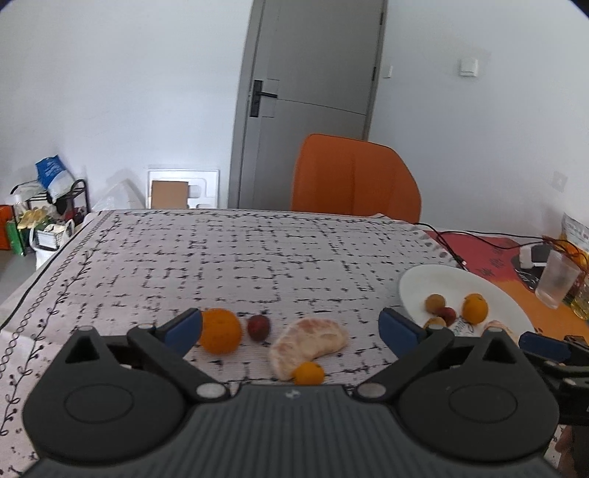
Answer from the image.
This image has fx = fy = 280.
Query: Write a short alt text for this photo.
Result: A black gripper in front of a table with round fruits and a white plate on it.
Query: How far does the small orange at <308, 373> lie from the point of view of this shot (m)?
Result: 0.200
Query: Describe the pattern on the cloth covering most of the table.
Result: It is pale with rows of small, dark, broken marks that look a bit like writing.
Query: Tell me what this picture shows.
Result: A black two-fingered gripper with blue pads faces a cloth-covered table holding orange and dark red round fruits and a white plate with more of them, with an orange chair and a grey door behind.
